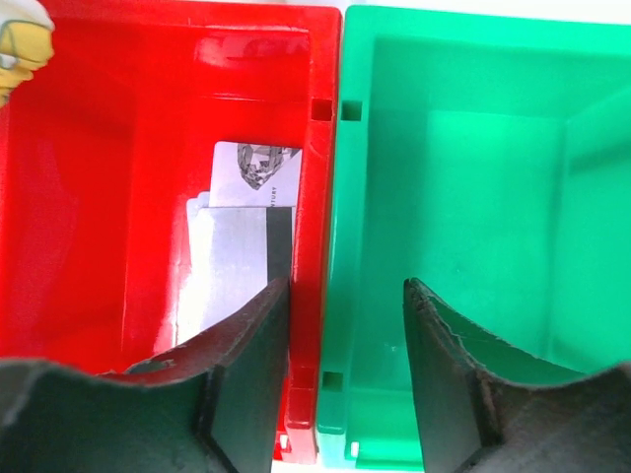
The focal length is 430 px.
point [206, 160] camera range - 22 centimetres
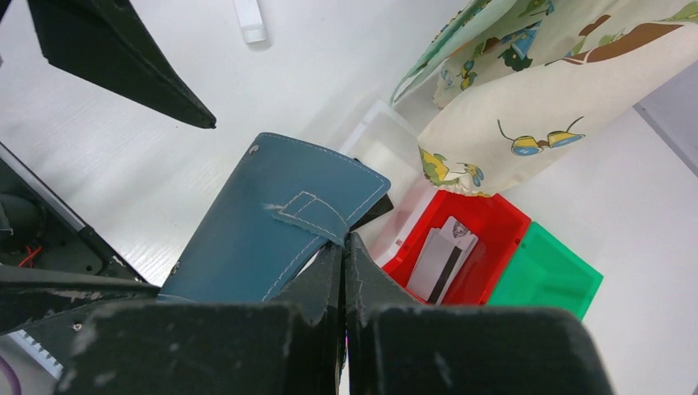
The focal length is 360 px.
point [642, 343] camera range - 54 centimetres
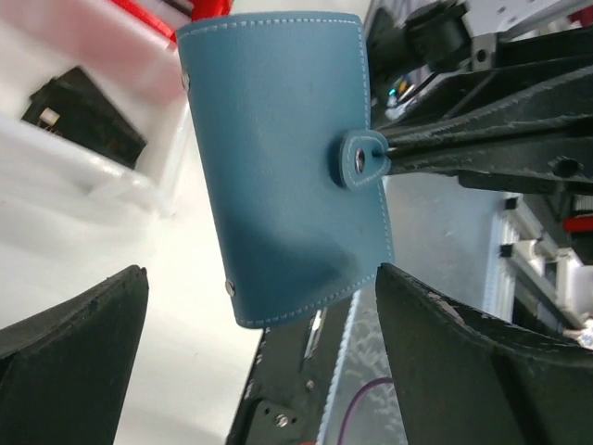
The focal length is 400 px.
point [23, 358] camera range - 7 centimetres
